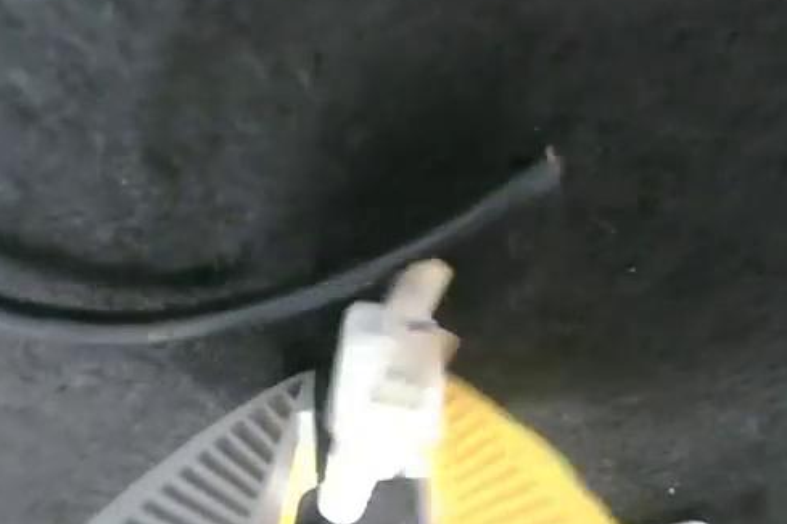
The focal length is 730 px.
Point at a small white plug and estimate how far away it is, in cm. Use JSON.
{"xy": [390, 359], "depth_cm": 10.5}
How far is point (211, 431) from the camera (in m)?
0.10
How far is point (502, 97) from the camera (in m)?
0.09
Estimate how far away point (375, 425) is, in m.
0.11
